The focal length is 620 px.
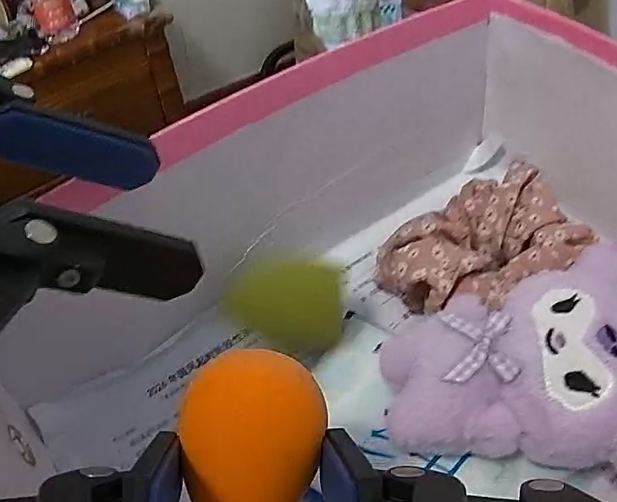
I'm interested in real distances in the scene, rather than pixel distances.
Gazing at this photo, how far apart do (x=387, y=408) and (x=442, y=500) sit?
0.155 m

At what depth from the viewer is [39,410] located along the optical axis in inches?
9.86

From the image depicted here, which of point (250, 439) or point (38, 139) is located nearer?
point (250, 439)

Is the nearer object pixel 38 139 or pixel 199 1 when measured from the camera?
pixel 38 139

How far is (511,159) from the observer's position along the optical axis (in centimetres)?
33.4

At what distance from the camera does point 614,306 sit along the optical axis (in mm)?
220

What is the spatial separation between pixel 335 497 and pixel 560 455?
4.55 inches

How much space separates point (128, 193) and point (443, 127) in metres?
0.171

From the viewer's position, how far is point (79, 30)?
3.208ft

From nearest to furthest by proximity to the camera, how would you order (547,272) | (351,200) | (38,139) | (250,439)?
1. (250,439)
2. (38,139)
3. (547,272)
4. (351,200)

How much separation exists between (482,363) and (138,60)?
943 mm

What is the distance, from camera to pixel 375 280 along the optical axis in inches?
11.80

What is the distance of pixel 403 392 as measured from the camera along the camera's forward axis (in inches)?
8.74

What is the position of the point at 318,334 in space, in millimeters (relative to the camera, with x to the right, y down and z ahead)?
(4, 34, 257)

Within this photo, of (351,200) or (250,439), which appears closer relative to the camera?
(250,439)

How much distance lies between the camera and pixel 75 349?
249 mm

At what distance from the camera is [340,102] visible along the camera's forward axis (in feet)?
0.880

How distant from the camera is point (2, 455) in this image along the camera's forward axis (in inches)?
6.98

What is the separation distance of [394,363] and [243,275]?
3.50 inches

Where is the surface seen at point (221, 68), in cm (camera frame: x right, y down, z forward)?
(-21.2, -46.2, 153.8)

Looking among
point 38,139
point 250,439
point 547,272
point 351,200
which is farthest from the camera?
point 351,200

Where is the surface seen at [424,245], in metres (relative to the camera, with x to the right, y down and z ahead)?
(0.050, -0.003, 0.268)

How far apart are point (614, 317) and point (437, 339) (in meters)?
0.069
